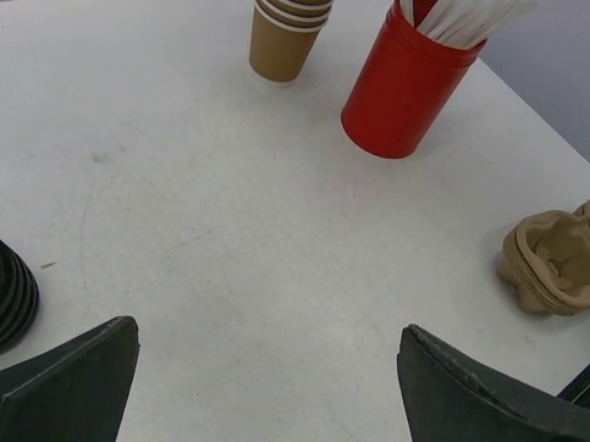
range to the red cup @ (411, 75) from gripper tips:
426 mm
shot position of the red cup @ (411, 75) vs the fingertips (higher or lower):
higher
